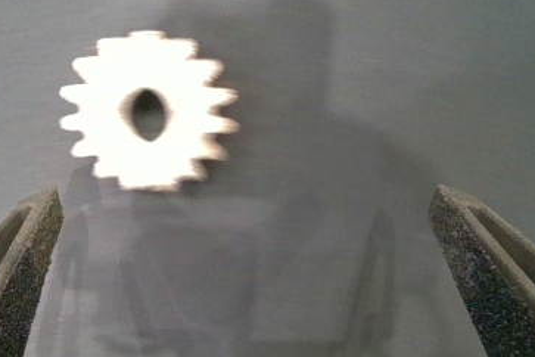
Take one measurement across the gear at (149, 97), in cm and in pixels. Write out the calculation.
True size ~ 4.2 cm
Edge pixels: (149, 31), (149, 189)
Apparent size = 189 - 31 = 158 px
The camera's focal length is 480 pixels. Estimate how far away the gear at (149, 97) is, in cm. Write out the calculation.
Depth = focal length * true size / apparent size = 480 * 4.2 / 158 = 12.8 cm
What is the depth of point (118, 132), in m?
0.131
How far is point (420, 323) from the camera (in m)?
0.173
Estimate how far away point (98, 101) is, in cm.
12.9
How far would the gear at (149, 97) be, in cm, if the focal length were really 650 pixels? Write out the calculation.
Depth = focal length * true size / apparent size = 650 * 4.2 / 158 = 17.3 cm
